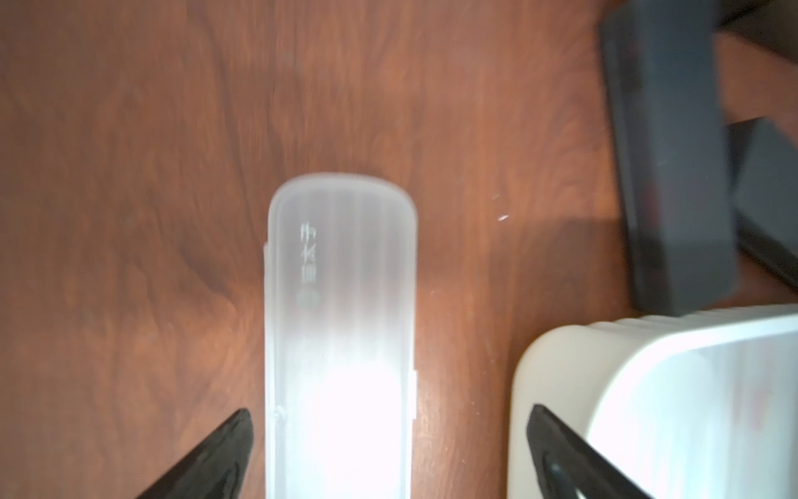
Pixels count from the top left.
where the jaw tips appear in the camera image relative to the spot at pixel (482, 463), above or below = above
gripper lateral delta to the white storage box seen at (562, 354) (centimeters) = right 9.4
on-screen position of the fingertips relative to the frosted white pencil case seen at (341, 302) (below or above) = below
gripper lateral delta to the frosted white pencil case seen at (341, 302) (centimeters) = left 2.9
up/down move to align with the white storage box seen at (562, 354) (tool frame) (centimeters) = down 2.7
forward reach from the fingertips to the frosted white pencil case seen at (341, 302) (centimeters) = 6.7
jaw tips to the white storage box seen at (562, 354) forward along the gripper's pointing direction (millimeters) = 54
